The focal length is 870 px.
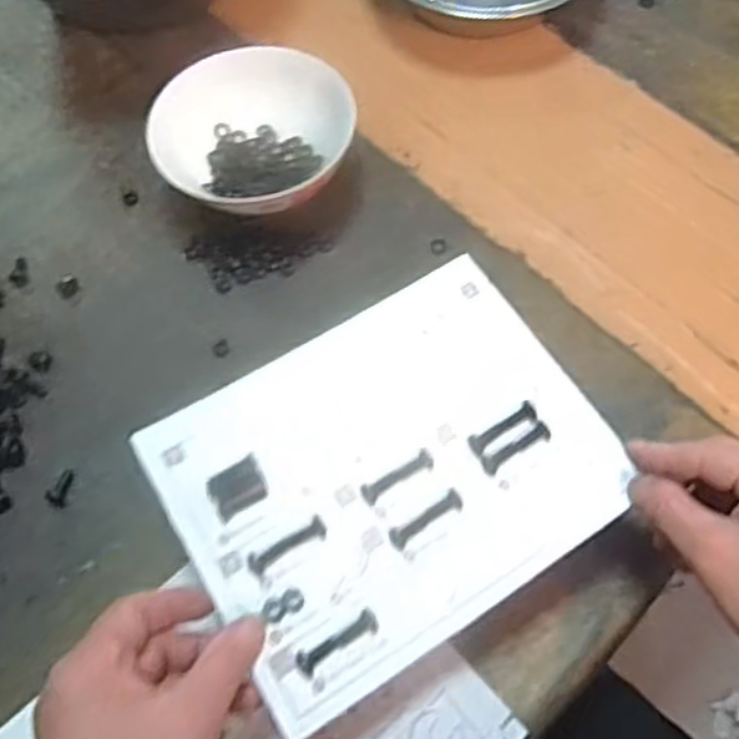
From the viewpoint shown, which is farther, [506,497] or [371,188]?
[371,188]

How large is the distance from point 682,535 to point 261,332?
28.6 cm

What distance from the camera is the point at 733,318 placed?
53.6 centimetres

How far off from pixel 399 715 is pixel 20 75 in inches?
20.89

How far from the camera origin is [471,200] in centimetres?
58.9

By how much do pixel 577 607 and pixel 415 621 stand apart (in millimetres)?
103

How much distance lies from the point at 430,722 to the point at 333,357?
190mm

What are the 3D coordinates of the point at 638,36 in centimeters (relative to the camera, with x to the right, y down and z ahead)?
(21.1, -26.0, 64.1)

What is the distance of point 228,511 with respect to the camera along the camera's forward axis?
0.452 m

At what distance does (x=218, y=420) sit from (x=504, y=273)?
208 mm

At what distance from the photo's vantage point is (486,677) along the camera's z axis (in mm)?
467

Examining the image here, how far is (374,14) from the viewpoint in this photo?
2.160ft

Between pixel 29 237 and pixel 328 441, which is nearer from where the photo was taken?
pixel 328 441

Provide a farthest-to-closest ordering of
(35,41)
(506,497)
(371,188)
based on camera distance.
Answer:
(35,41), (371,188), (506,497)

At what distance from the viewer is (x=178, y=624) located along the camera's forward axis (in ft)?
1.388

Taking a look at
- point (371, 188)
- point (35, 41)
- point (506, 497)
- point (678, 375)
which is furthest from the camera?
point (35, 41)

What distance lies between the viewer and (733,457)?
0.398 m

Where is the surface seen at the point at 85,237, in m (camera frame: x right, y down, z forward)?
(-0.191, -0.092, 0.607)

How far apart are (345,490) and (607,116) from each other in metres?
0.340

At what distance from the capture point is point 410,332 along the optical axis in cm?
48.5

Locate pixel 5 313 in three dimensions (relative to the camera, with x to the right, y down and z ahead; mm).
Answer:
(-233, -39, 585)

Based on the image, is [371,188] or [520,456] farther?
[371,188]

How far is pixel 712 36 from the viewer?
63.4 centimetres
